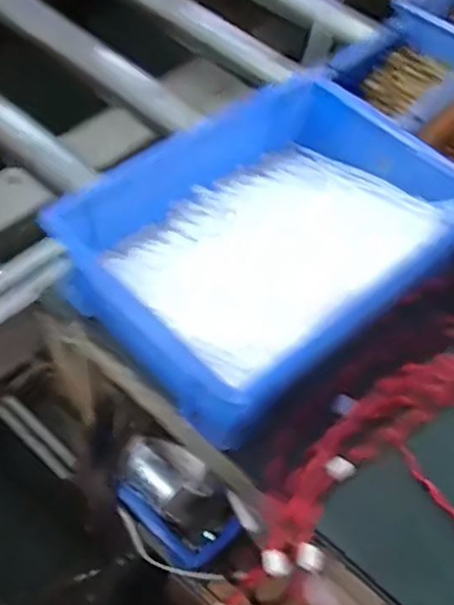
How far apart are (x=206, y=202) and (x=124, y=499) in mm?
378

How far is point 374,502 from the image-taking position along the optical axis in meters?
0.470

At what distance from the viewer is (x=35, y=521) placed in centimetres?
115.9

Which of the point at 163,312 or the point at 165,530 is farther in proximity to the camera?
the point at 165,530

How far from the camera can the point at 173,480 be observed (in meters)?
0.787

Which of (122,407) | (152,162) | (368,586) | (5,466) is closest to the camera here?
(368,586)

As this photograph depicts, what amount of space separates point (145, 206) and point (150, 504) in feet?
1.236

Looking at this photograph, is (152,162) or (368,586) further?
(152,162)

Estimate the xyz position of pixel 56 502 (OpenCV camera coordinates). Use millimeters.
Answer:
(-311, 364, 1167)

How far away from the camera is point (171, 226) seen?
554 mm

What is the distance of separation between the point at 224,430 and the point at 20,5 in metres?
0.746

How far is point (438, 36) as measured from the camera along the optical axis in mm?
774

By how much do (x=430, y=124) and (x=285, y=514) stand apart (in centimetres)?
38.1

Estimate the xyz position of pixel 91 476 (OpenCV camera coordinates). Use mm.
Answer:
(-248, 318, 1181)

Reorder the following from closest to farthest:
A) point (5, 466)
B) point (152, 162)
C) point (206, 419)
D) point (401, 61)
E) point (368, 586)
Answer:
1. point (368, 586)
2. point (206, 419)
3. point (152, 162)
4. point (401, 61)
5. point (5, 466)

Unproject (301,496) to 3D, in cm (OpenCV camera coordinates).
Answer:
(5.0, 13.3, 45.1)

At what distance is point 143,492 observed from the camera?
75.5cm

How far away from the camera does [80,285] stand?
525 mm

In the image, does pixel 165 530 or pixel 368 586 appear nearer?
pixel 368 586

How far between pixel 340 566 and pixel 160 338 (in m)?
0.196

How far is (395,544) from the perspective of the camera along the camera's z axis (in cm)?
46.0

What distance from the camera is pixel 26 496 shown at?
1175mm

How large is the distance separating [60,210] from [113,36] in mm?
1450
